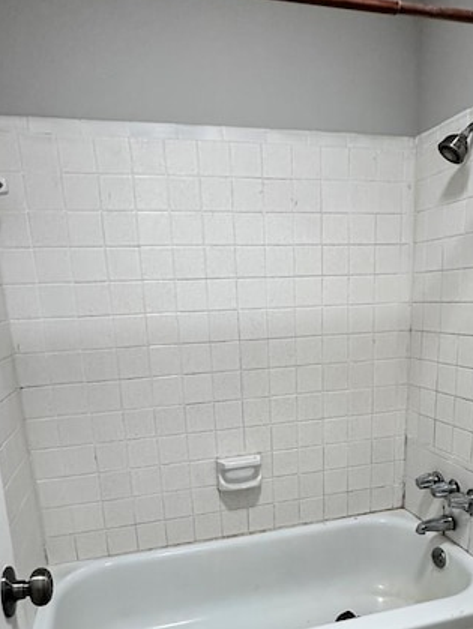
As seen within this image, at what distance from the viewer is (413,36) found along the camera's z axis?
2.09 meters

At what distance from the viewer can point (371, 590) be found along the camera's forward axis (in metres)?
1.86

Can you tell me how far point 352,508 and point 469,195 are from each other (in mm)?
1259

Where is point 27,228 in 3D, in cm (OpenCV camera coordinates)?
(-66, -24, 176)

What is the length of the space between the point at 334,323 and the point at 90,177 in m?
0.98

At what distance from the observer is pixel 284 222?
1.96 meters

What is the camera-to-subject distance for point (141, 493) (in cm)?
182

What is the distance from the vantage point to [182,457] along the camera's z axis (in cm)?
186

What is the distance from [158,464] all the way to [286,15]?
162 centimetres

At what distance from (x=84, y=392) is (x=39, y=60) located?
1030 millimetres

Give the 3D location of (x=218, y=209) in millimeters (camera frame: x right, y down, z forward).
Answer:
(-58, -334, 1905)

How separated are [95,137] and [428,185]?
117cm

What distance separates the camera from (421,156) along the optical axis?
2.03m

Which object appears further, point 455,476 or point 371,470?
point 371,470

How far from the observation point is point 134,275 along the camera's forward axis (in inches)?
72.0

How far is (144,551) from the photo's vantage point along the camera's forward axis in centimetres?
181

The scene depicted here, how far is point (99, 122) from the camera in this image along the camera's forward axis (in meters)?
1.83

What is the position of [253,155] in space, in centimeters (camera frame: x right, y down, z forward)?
(6, -52, 194)

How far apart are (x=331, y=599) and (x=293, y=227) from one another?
1.47 m
